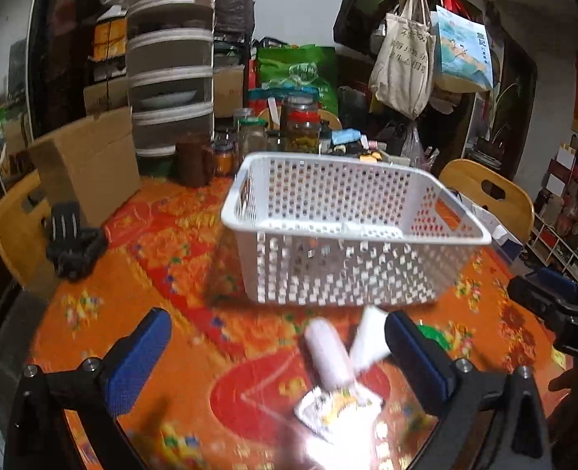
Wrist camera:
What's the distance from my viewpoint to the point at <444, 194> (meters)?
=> 0.326 meters
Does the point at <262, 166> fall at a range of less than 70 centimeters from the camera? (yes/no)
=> yes
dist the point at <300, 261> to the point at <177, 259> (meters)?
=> 0.209 meters
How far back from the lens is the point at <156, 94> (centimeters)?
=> 49.1 centimeters
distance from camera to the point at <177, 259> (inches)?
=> 13.7 inches
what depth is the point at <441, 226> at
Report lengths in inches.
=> 13.0 inches
